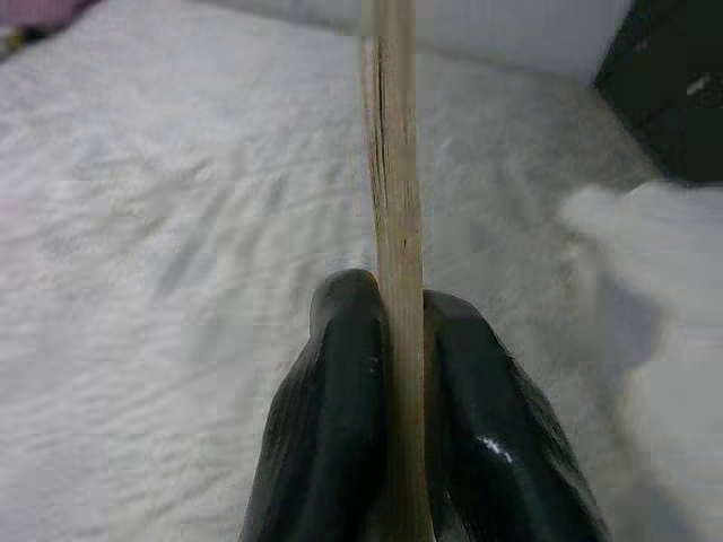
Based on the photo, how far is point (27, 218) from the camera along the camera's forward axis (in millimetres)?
561

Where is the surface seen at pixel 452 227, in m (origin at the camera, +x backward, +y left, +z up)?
(-0.702, -0.133, 0.066)

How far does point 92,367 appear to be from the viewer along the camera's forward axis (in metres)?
0.432

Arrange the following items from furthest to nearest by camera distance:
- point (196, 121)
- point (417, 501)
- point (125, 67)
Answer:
point (125, 67) → point (196, 121) → point (417, 501)

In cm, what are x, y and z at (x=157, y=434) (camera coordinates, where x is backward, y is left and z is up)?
(-39.9, 18.2, -14.3)

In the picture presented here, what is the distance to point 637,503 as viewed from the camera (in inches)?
16.13

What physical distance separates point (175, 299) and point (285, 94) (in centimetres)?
57.4

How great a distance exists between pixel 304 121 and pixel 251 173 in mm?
208

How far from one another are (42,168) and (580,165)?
939 millimetres

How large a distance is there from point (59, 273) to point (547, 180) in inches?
31.14

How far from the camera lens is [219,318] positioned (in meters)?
0.498

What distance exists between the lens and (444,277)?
615 millimetres

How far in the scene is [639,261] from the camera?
529mm

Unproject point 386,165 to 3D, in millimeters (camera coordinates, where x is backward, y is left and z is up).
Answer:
(-86, -4, 20)

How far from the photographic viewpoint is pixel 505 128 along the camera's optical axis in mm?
999

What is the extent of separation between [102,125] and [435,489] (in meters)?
0.841

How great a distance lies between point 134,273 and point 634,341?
1.801ft

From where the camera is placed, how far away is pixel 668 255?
20.32 inches

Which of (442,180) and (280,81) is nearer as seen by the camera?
(442,180)

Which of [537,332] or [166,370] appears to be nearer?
[166,370]

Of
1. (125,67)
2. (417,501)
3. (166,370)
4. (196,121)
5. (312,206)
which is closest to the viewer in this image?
(417,501)

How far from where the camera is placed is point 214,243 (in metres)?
0.580

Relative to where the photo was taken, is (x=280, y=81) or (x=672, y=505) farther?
(x=280, y=81)
